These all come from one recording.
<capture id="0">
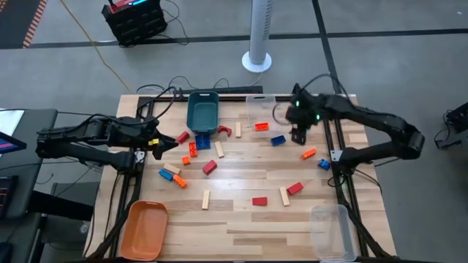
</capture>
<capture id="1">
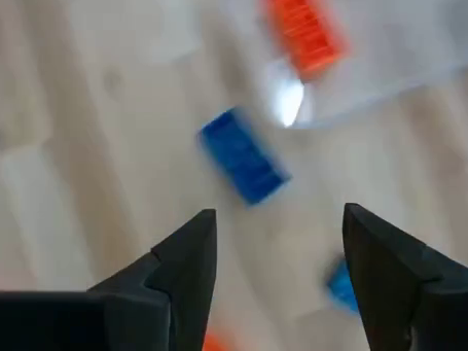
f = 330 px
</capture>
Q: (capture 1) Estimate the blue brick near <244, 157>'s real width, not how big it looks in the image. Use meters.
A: 0.032 m
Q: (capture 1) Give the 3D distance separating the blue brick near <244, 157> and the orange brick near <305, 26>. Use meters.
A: 0.097 m
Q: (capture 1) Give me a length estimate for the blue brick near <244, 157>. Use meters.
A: 0.066 m
